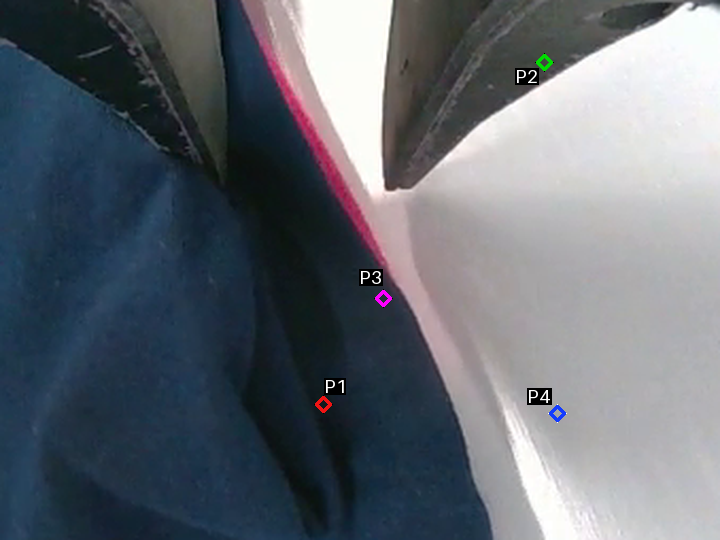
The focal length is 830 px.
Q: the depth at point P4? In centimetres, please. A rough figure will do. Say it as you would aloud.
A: Fifteen centimetres
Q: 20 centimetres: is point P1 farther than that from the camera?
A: Nope
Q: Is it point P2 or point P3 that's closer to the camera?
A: Point P2
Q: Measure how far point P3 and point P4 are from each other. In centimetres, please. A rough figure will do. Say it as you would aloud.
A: Four centimetres
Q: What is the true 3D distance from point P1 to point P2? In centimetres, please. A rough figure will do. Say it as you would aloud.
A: Seven centimetres
